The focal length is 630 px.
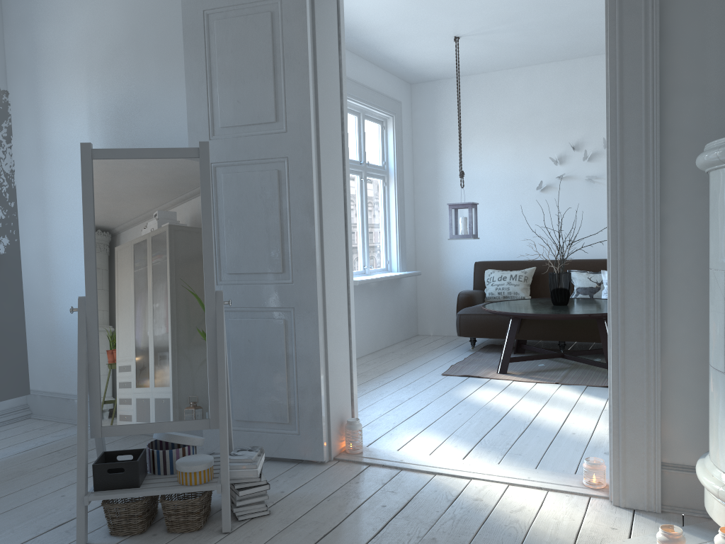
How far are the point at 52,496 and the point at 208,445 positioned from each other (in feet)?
2.43

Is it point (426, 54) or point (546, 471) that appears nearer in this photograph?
point (546, 471)

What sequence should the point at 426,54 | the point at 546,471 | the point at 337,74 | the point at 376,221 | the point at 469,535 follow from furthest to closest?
the point at 376,221
the point at 426,54
the point at 337,74
the point at 546,471
the point at 469,535

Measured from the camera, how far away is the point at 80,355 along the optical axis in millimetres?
2385

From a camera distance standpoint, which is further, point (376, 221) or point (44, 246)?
point (376, 221)

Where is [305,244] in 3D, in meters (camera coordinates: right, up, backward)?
(-0.27, 0.19, -2.98)

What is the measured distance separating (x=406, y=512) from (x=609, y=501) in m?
0.82

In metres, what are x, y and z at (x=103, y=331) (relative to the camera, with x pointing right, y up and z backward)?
(-1.00, -0.18, -2.43)

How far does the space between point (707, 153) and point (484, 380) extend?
3.06 meters

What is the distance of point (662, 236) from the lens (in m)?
2.38

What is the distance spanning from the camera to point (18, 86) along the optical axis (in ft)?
13.1

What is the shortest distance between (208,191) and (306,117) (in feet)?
2.28

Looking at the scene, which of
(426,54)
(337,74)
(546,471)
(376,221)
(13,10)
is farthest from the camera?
(376,221)

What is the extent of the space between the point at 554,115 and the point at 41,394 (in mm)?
5199

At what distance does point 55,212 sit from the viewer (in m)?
3.91

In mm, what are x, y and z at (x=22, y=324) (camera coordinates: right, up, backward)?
(-1927, -229, -3556)

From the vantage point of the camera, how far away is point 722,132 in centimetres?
226

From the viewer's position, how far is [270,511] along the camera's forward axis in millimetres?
2503

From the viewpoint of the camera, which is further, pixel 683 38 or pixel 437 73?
pixel 437 73

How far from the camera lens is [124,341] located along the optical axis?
96.0 inches

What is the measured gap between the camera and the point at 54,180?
3.89 meters

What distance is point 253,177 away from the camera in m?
3.04

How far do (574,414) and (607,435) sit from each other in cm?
42
